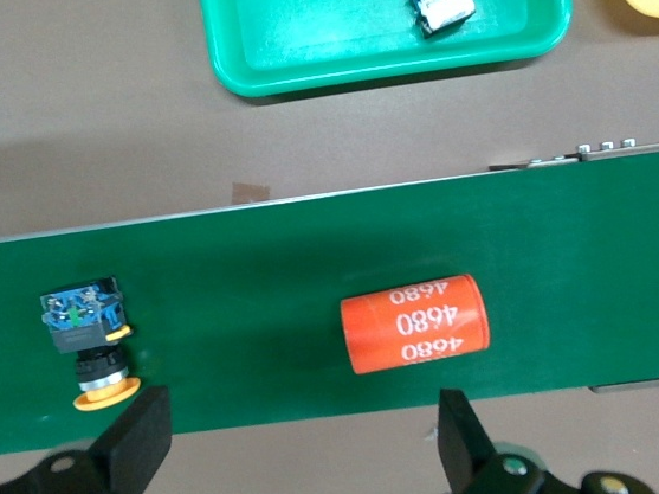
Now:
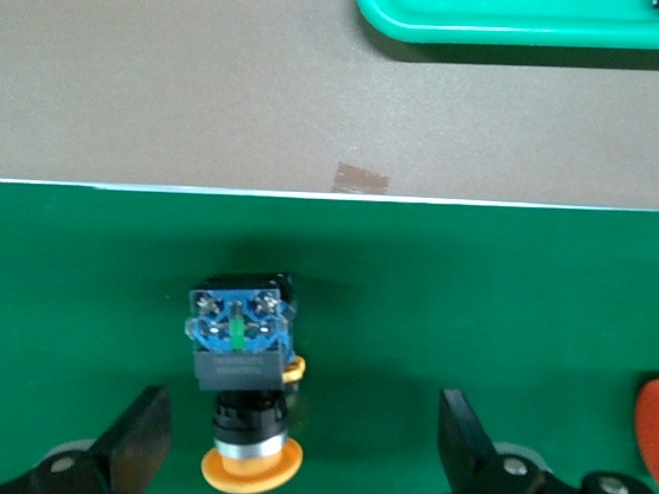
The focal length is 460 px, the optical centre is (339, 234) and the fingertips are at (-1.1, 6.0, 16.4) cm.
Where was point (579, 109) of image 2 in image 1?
[391, 116]
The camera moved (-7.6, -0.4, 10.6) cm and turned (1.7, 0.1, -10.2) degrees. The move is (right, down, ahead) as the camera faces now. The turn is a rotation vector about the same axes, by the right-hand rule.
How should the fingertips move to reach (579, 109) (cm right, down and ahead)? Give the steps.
In image 1: (391, 116)
Lens distortion: small
Corrected for the turn = (391, 116) rotated by (-1.7, -0.1, 10.2) degrees = (409, 141)
Disparity in x = 409 - 579 = -170 px
Pixels from centre = 409 - 339 = 70 px
Depth = (focal length * move right - pixels from centre * move ahead) / disparity = (460 * (-7.6) - 70 * 10.6) / (-170) = (-3496 - 742) / (-170) = -4238 / (-170) = 24.9 cm
Right of the camera = (x - centre x) * depth / focal length = (579 - 339) * 24.9 / 460 = 13.0 cm
Down from the camera = (y - centre y) * depth / focal length = (109 - 234) * 24.9 / 460 = -6.8 cm
From the fingertips = (right, down, depth) - fingertips = (13.0, -6.8, 24.9) - (-1.1, 6.0, 16.4) = (14.1, -12.8, 8.5) cm
Between the fingers? no
